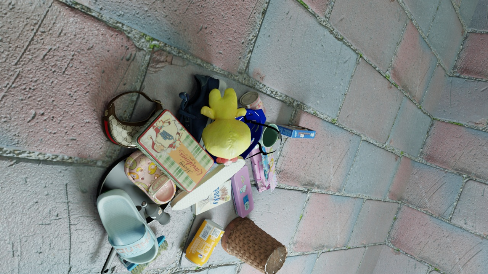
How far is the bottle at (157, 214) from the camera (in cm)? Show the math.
Endpoints: (141, 203), (169, 221)
Real span ≈ 9.3 cm
Span in pixels = √((169 − 141)² + (221 − 203)²) = 33 px
Focal length ≈ 350 px
Depth = focal length × real span ÷ span in pixels = 350 × 9.3 ÷ 33 = 98.6 cm
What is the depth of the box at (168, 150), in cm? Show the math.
Endpoints: (146, 122), (202, 178)
Real span ≈ 19.9 cm
Span in pixels = √((202 − 146)² + (178 − 122)²) = 79 px
Depth = focal length × real span ÷ span in pixels = 350 × 19.9 ÷ 79 = 88.2 cm
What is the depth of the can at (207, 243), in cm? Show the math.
Endpoints: (216, 223), (192, 262)
Real span ≈ 15.5 cm
Span in pixels = √((216 − 192)² + (262 − 223)²) = 46 px
Depth = focal length × real span ÷ span in pixels = 350 × 15.5 ÷ 46 = 117.9 cm
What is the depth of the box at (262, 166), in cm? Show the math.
Endpoints: (258, 145), (265, 190)
Real span ≈ 16.5 cm
Span in pixels = √((265 − 258)² + (190 − 145)²) = 46 px
Depth = focal length × real span ÷ span in pixels = 350 × 16.5 ÷ 46 = 125.5 cm
